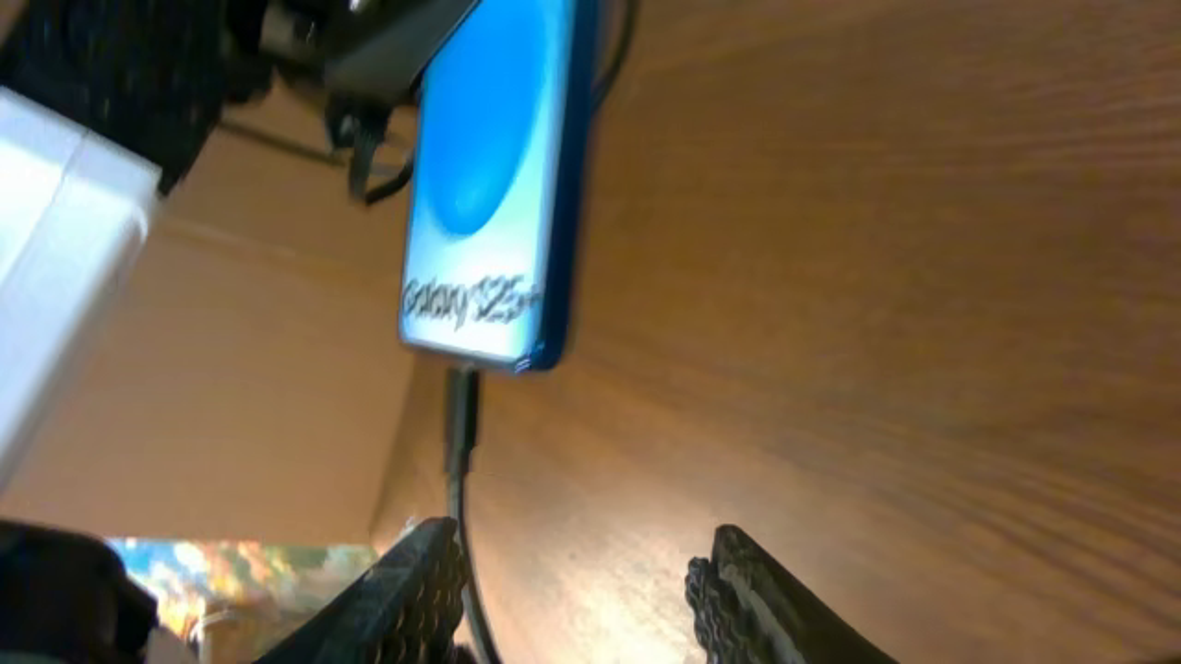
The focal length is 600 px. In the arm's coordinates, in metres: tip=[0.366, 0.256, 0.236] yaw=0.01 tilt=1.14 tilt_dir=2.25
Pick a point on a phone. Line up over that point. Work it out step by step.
Phone: at (510, 72)
Going straight down, the gripper lands at: (1089, 559)
Offset right in the image: about -0.005 m
Offset up in the image: about 0.091 m
Image right, in the arm's axes = (cos(yaw), sin(yaw)) = (cos(0.01), sin(0.01)) = (1.000, 0.010)
Image up, in the arm's axes = (-sin(yaw), cos(yaw)) = (-0.010, 1.000)
Move = offset right * image right + offset up * image up = -0.005 * (1.000, 0.010) + 0.091 * (-0.010, 1.000) = (-0.006, 0.091) m
Goal = tip + move = (0.366, 0.256) + (-0.006, 0.091) = (0.360, 0.347) m
Length of the move = sqrt((-0.006)^2 + 0.091^2) = 0.091 m
Lined up before moving (within 0.02 m)? 0.091 >= 0.02, so no
